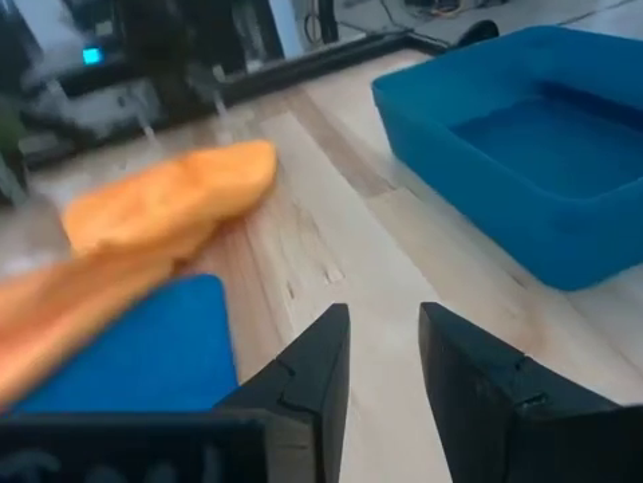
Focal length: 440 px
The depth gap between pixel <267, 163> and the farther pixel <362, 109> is 10.5 centimeters.
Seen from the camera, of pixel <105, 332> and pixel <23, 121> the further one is pixel <23, 121>.
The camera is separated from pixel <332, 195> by 37.5 centimeters.
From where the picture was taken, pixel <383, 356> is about 22.9 centimeters away.
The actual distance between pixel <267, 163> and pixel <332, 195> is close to 7.7 centimeters.
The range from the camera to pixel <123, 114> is 65.6 centimeters.
